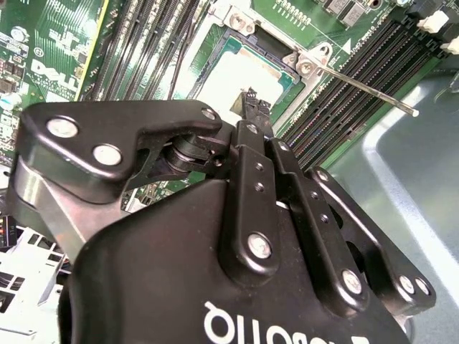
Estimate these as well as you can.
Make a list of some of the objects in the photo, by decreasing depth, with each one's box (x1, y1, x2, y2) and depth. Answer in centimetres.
- black memory slot: [300, 44, 426, 166]; 17.9 cm
- black memory slot: [288, 27, 399, 145]; 17.9 cm
- black memory slot: [125, 0, 179, 100]; 17.2 cm
- black memory slot: [294, 33, 415, 155]; 16.5 cm
- black memory slot: [301, 52, 431, 171]; 16.5 cm
- green motherboard: [0, 0, 459, 210]; 16.2 cm
- black memory slot: [143, 0, 199, 100]; 15.5 cm
- black memory slot: [119, 1, 168, 99]; 15.4 cm
- black memory slot: [107, 0, 166, 100]; 15.4 cm
- black memory slot: [283, 22, 401, 145]; 15.1 cm
- black memory slot: [93, 0, 143, 100]; 14.9 cm
- white plastic connector: [417, 10, 449, 34]; 13.7 cm

